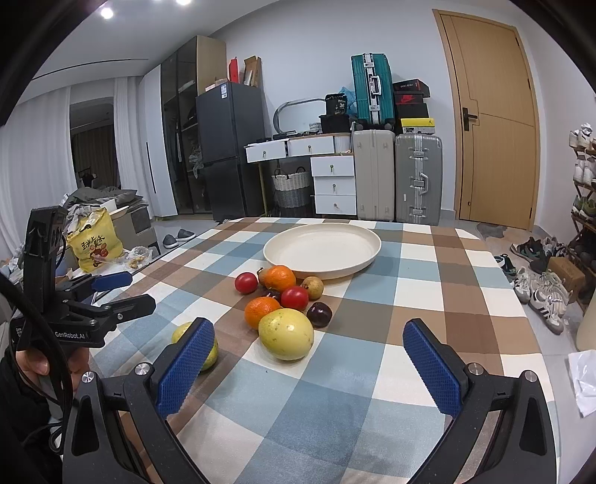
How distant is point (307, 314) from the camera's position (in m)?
0.241

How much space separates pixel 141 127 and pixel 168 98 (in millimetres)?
797

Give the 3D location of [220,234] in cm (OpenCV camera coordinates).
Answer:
(-23.3, -6.3, 56.8)

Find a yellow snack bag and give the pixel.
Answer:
[97,244]

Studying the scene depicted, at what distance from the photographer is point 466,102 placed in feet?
4.170

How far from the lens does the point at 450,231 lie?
444 mm

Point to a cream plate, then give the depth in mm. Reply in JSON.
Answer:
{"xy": [322, 250], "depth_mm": 412}

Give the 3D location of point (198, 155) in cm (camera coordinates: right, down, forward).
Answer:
(-126.3, -117.3, 219.5)

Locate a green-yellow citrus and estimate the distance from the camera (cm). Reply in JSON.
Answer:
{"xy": [286, 333], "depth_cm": 18.3}

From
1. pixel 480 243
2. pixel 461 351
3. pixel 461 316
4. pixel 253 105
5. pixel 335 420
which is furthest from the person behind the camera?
pixel 253 105

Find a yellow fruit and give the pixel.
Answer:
[209, 357]

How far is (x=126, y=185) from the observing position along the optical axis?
8.072 ft

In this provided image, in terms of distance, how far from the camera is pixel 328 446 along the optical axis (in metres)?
0.124

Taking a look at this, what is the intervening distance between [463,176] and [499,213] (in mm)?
519

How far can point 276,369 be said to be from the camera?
0.643ft

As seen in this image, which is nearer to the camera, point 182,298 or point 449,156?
point 182,298

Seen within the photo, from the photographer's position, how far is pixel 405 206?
1.533 m

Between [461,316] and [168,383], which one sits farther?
[461,316]

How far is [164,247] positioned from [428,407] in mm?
2253

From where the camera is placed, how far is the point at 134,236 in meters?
1.105

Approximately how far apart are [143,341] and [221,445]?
183mm
